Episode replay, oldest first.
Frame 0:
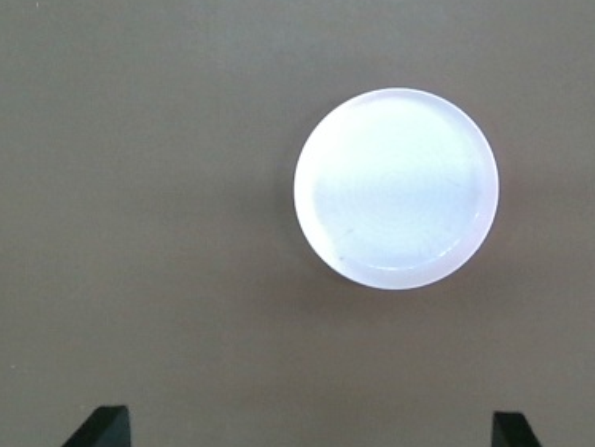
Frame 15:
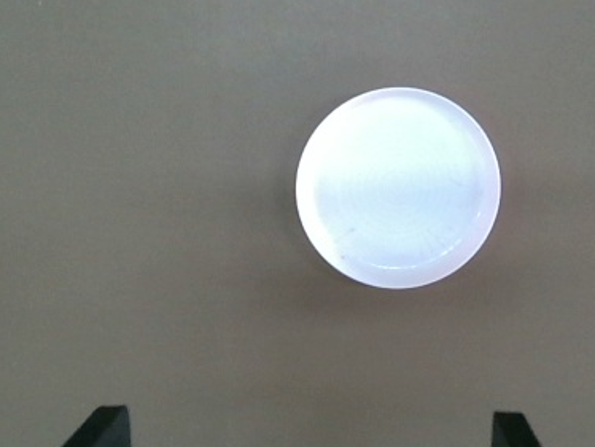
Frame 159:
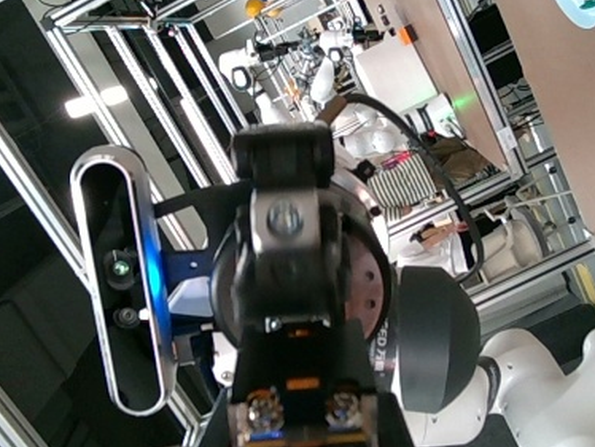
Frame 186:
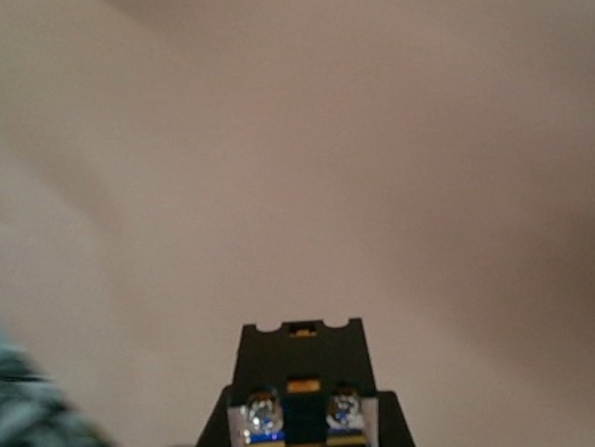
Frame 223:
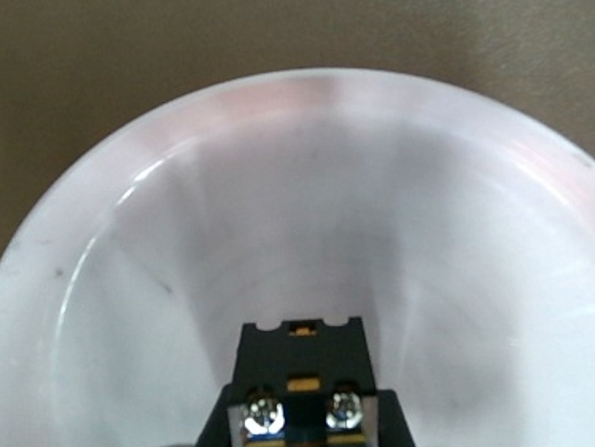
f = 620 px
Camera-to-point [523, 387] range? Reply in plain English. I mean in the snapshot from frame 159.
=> The camera is separated from point [523, 387] by 84.6 centimetres.
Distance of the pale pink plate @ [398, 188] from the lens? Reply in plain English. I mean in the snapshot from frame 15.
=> The range from the camera to the pale pink plate @ [398, 188] is 56.1 centimetres.
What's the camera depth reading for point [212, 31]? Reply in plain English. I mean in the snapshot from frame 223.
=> The camera depth at point [212, 31] is 15.0 centimetres.
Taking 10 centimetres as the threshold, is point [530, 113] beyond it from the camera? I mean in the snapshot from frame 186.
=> yes
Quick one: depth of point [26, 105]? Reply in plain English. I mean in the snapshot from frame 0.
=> From where the picture was taken, point [26, 105] is about 58.6 centimetres away.
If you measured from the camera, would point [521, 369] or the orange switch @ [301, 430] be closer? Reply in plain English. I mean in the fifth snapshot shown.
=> Comparing point [521, 369] with the orange switch @ [301, 430], the nearer to the camera is the orange switch @ [301, 430].
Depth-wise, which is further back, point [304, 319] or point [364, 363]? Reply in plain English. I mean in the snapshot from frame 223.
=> Of point [304, 319] and point [364, 363], the one farther from the camera is point [304, 319].
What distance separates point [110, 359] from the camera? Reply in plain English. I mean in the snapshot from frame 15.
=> From the lens, point [110, 359] is about 63.2 centimetres away.
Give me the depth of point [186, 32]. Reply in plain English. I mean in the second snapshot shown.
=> The range from the camera to point [186, 32] is 55.7 centimetres.
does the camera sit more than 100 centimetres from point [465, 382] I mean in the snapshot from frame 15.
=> no
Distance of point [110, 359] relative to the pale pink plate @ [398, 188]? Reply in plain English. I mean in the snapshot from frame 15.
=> The straight-line distance between the pale pink plate @ [398, 188] and point [110, 359] is 33.0 centimetres.
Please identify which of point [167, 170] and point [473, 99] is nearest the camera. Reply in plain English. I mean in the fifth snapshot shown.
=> Looking at point [167, 170] and point [473, 99], what sits nearer the lens is point [473, 99].
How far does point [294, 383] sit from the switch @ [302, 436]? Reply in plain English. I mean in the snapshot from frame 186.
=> Taking depth into account, the switch @ [302, 436] and point [294, 383] are 1.2 centimetres apart.
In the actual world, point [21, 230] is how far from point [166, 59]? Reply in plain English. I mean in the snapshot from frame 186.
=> The straight-line distance between point [21, 230] and point [166, 59] is 35.9 centimetres.
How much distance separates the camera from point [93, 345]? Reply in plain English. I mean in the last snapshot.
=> Seen from the camera, point [93, 345] lies at a depth of 16.5 centimetres.
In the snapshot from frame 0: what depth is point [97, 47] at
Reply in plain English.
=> The camera is separated from point [97, 47] by 56.8 centimetres.
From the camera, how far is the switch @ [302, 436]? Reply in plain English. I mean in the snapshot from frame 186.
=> Seen from the camera, the switch @ [302, 436] lies at a depth of 12.9 centimetres.
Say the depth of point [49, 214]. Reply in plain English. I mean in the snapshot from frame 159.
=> Along the camera's viewing axis, point [49, 214] is 144.0 centimetres out.
